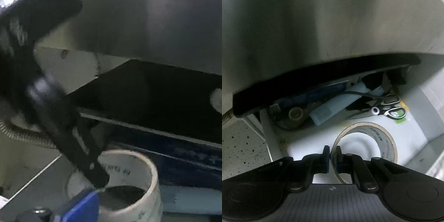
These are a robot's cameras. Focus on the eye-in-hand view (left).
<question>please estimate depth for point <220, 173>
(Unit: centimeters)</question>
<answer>41.8 cm.</answer>
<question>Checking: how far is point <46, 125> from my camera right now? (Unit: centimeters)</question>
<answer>21.2 cm.</answer>
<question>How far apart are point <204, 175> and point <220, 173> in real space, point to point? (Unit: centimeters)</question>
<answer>2.4 cm.</answer>
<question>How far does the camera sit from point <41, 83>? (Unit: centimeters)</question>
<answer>20.8 cm.</answer>
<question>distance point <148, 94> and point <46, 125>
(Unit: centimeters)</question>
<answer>28.0 cm.</answer>
